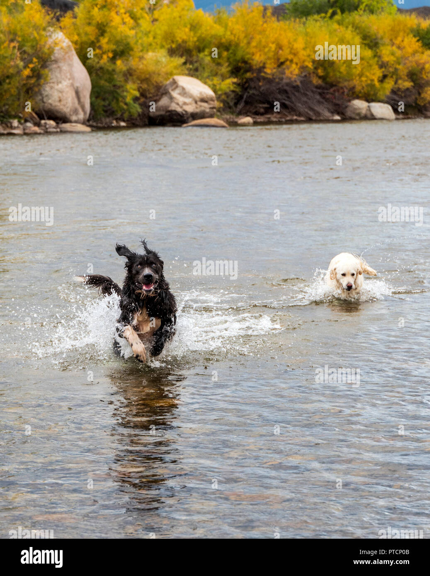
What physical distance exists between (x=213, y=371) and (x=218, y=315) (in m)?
2.04

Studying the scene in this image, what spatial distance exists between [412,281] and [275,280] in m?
2.01

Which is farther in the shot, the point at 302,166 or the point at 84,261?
the point at 302,166

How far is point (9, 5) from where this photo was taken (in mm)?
45344

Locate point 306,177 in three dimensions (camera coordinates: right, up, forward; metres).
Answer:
(2.82, 3.42, 23.69)

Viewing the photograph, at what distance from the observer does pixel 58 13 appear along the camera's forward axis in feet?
165

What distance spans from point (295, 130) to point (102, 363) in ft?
128

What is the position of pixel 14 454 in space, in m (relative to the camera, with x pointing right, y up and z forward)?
(-1.46, -1.21, 5.57)

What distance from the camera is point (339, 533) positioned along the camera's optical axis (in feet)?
14.8

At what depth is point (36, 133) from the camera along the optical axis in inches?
1619

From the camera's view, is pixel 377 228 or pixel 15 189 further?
pixel 15 189

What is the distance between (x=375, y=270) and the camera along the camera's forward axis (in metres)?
12.0

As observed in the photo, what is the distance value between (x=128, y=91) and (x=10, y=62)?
9.16m

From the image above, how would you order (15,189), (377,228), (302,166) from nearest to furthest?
1. (377,228)
2. (15,189)
3. (302,166)

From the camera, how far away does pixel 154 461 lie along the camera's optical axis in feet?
17.9

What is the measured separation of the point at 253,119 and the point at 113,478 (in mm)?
53905

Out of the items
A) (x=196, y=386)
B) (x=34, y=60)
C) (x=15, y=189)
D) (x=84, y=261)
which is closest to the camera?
(x=196, y=386)

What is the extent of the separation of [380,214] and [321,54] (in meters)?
52.0

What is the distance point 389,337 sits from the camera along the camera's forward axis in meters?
8.52

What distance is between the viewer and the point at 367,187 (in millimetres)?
21281

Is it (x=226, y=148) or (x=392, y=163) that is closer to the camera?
(x=392, y=163)

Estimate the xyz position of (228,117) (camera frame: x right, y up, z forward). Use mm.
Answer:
(1016, 12638, 56906)

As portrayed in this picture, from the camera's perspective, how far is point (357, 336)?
8.64 m
